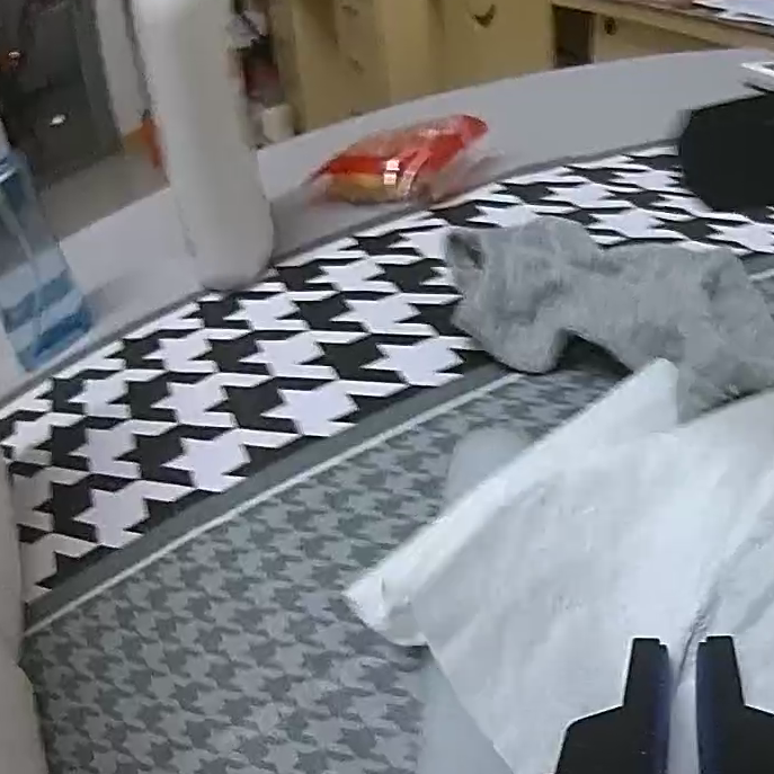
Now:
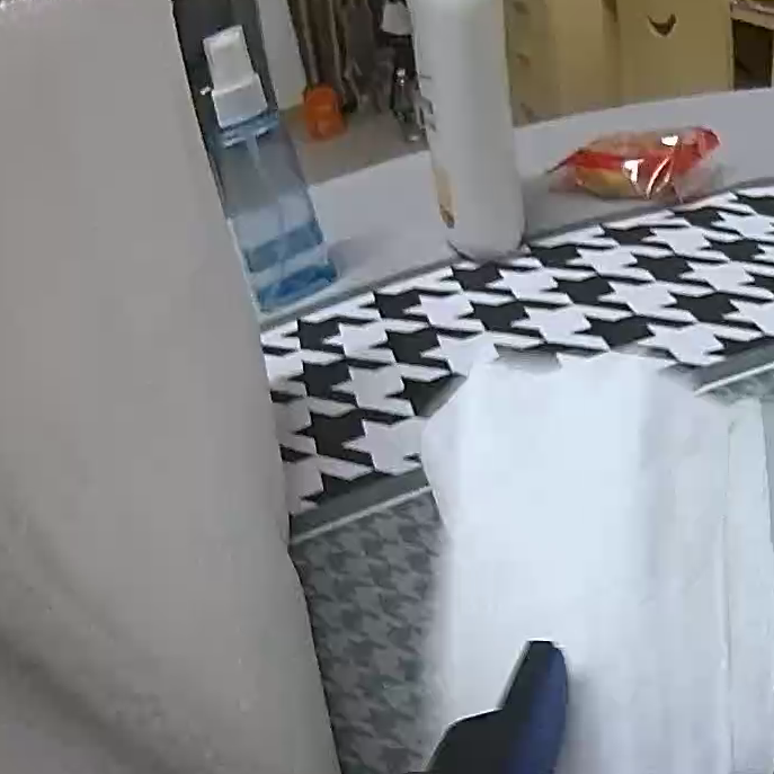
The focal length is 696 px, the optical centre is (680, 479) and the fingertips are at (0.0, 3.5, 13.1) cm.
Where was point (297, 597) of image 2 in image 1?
[24, 700]
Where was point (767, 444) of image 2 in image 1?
[488, 476]
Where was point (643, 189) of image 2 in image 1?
[401, 190]
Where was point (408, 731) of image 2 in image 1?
out of view
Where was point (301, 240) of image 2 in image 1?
[55, 291]
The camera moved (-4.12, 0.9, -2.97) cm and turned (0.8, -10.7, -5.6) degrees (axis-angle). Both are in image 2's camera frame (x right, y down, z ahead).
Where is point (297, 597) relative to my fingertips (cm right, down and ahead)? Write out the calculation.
Same point in image 1: (24, 700)
Lens distortion: too large to triangulate
Depth ≈ 15.3 cm
Right of the camera ≈ -9.5 cm
Down from the camera ≈ 2.9 cm
From the fingertips = (right, down, depth) - fingertips = (-9.5, 2.9, 15.3) - (0.0, 3.5, 13.1) = (-9.5, -0.6, 2.2) cm
Between the fingers? no
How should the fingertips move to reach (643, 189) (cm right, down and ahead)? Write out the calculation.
Same point in image 1: (401, 190)
Lens distortion: too large to triangulate
Depth ≈ 31.9 cm
Right of the camera ≈ -1.8 cm
Down from the camera ≈ -14.2 cm
From the fingertips = (right, down, depth) - fingertips = (-1.8, -14.2, 31.9) - (0.0, 3.5, 13.1) = (-1.8, -17.7, 18.8) cm
Between the fingers? no
